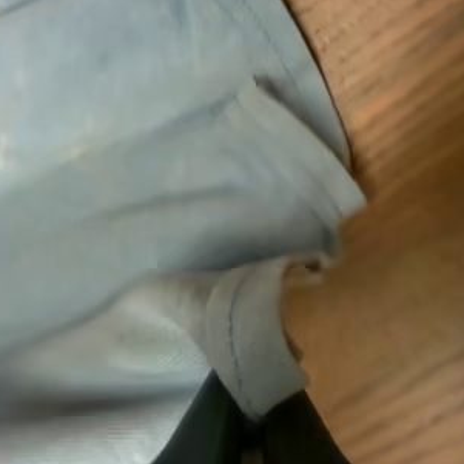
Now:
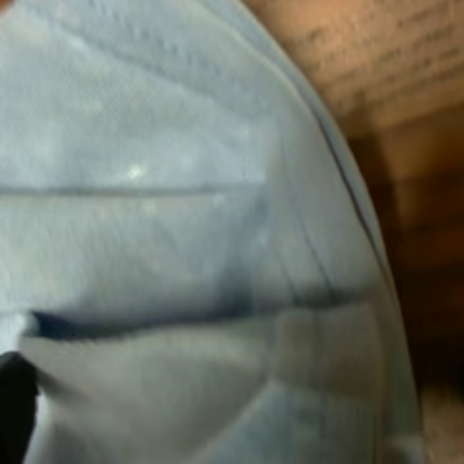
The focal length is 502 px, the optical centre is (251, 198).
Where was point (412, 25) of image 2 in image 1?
out of view
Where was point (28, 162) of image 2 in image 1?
out of view
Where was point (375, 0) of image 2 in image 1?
out of view
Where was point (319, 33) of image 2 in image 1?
out of view
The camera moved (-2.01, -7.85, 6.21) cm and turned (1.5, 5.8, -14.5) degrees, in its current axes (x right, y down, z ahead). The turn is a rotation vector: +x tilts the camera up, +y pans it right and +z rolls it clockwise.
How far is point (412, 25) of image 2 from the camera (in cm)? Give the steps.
Same point in image 1: out of view, so can't triangulate
Estimated depth ≈ 9.1 cm
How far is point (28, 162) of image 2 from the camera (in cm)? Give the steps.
Same point in image 1: out of view, so can't triangulate
Estimated depth ≈ 10.8 cm
